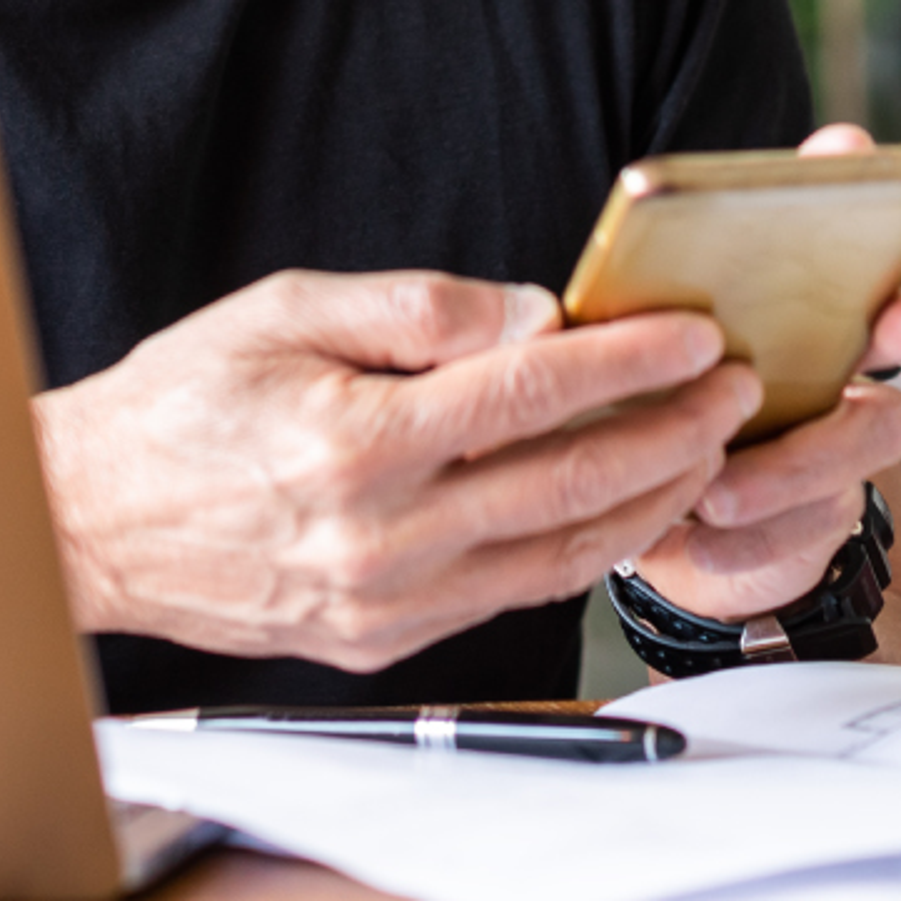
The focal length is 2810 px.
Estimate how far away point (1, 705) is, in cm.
48.3
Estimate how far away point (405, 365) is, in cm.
65.8
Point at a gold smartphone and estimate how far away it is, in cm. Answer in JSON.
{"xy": [769, 258], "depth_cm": 59.4}
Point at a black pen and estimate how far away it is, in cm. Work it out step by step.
Pixel: (440, 732)
Endpoints: (131, 720), (680, 742)
Apparent span = √((680 - 131)² + (742 - 720)²) = 549 px
Actual span ≈ 13.0 cm
Depth = focal length × actual span / apparent span = 2810 × 13.0 / 549 = 66.5 cm
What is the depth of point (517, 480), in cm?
65.7
